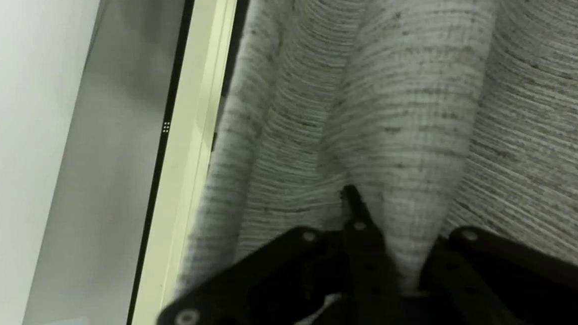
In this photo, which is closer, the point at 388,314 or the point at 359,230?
the point at 388,314

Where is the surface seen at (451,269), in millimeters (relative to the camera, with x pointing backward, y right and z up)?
(-95, 42, -28)

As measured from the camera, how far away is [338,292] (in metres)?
0.12

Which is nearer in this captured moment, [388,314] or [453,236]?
[388,314]

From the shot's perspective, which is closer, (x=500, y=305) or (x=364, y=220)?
(x=500, y=305)

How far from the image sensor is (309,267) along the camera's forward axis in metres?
0.12

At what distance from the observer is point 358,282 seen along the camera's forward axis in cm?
9.1

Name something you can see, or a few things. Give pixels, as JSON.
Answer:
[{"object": "curtain", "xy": [416, 91]}]

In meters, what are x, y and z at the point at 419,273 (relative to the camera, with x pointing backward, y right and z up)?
(-0.101, 0.036, -0.031)

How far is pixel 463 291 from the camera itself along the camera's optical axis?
3.44 inches

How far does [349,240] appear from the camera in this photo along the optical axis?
11.6cm

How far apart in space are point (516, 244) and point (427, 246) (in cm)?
3.2

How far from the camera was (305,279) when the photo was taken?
119 mm

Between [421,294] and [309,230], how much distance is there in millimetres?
40

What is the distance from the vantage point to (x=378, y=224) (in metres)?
0.13

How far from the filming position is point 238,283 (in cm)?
9.7
